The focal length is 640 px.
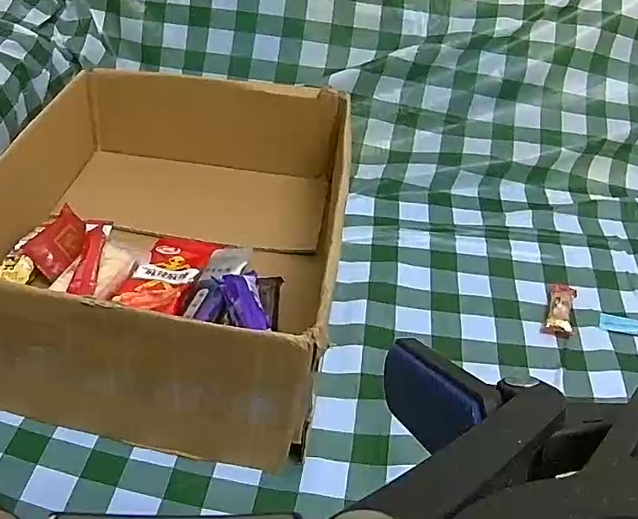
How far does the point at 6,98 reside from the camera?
2.033 ft

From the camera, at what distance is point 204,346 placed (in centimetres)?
37.0

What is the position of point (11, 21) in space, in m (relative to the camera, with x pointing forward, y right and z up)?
(0.668, -0.361, 0.284)

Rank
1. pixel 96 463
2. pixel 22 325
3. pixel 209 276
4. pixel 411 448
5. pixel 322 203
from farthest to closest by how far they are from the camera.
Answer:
1. pixel 322 203
2. pixel 209 276
3. pixel 411 448
4. pixel 96 463
5. pixel 22 325

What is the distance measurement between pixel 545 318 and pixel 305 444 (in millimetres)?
271

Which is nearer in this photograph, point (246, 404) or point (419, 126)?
point (246, 404)

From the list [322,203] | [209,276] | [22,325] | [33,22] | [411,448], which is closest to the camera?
[22,325]

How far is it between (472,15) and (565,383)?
0.445 metres

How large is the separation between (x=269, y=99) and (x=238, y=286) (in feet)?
0.769

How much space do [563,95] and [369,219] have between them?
0.301 metres

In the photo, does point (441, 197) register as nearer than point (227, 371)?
No

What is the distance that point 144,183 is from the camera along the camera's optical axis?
63.8 centimetres

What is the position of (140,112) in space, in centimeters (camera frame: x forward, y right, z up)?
(64.5, -18.6, 15.4)

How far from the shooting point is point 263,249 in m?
0.579

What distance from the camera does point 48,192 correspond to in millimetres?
570

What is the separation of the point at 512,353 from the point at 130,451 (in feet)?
1.065

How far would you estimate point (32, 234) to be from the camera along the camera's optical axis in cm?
50.5

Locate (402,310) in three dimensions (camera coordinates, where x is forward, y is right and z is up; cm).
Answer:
(57.4, 7.6, -4.6)

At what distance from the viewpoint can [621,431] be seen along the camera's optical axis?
8.1 centimetres

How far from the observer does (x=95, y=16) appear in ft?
2.460

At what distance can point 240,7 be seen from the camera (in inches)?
29.60

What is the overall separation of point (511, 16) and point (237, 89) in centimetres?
35.6
